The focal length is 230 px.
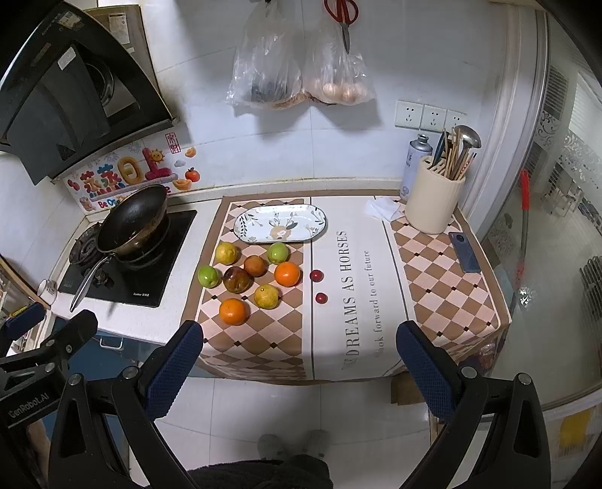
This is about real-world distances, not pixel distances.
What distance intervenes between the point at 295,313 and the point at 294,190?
46.6cm

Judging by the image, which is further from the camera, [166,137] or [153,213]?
[153,213]

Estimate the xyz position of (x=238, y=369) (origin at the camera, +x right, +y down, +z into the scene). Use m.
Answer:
(-0.165, 0.314, 0.569)

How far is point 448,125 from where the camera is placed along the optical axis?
56.0 cm

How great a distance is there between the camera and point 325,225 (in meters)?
0.69

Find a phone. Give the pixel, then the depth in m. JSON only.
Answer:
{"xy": [465, 251], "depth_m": 0.580}

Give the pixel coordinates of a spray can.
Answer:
[414, 165]

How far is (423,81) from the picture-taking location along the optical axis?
1.519 ft

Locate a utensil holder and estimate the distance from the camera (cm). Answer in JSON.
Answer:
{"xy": [433, 203], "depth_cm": 56.4}

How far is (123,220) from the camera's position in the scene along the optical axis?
680 mm

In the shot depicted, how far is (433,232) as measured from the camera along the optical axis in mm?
631

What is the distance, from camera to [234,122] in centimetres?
61.3

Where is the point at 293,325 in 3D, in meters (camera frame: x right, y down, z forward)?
(-0.012, 0.158, 0.506)

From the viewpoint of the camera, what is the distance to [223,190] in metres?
0.81

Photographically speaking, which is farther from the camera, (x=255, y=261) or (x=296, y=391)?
(x=296, y=391)

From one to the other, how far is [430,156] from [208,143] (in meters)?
0.71

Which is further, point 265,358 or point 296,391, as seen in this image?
point 296,391

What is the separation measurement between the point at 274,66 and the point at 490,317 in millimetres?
826

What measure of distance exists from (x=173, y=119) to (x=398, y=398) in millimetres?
1483

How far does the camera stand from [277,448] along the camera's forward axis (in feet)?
2.69

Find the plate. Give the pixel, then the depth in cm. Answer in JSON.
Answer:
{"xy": [280, 223], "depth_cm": 70.8}
